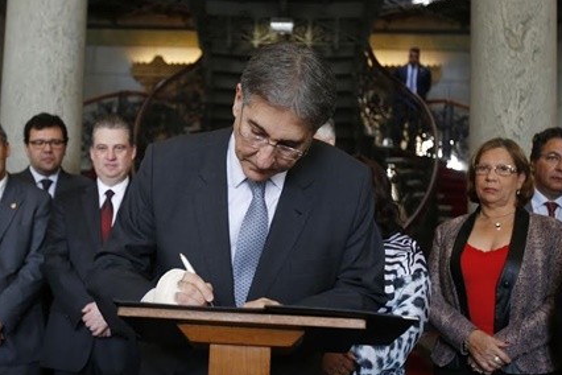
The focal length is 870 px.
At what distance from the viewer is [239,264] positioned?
2061 mm

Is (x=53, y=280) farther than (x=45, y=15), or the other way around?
(x=45, y=15)

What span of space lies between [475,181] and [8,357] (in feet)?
6.72

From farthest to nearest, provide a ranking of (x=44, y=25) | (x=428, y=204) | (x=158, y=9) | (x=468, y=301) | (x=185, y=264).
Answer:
(x=158, y=9)
(x=428, y=204)
(x=44, y=25)
(x=468, y=301)
(x=185, y=264)

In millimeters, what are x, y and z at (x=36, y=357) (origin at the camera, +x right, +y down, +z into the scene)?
(-1030, 714, 3599)

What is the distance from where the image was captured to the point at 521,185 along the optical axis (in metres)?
3.52

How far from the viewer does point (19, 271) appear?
3.67 metres

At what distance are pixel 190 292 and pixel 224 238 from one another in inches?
11.6

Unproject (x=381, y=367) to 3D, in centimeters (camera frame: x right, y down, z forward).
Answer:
(30, 54, 263)

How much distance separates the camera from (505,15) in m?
5.29

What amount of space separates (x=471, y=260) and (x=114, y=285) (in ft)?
5.80

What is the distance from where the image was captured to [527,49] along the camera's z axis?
5224mm

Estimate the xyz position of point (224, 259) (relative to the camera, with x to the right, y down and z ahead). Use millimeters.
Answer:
(-131, 169, 2029)

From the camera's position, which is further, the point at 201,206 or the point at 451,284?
the point at 451,284

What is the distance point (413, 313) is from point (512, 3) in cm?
314

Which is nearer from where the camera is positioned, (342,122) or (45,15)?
(45,15)

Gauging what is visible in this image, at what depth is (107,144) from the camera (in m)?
3.70

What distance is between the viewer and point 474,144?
5.41 meters

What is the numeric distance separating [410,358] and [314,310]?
15.6 feet

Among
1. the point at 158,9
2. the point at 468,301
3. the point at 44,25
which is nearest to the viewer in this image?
the point at 468,301

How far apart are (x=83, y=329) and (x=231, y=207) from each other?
1.62 m

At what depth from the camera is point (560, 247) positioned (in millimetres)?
3363

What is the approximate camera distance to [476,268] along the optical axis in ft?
11.0
